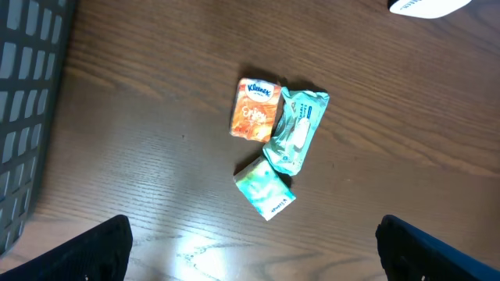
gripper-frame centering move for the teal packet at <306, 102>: right by 69mm / down by 26mm
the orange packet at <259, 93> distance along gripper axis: 234mm
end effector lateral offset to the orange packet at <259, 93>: right by 9mm
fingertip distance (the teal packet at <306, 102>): 252mm
